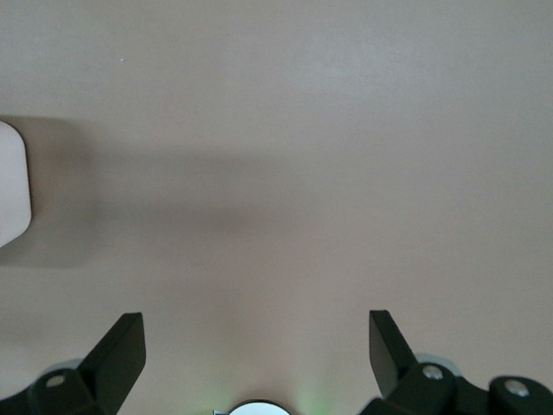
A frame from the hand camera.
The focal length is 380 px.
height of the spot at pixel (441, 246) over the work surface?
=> 0.0 centimetres
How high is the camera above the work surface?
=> 59.9 centimetres
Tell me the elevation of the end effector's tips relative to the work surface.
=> 45.1 centimetres
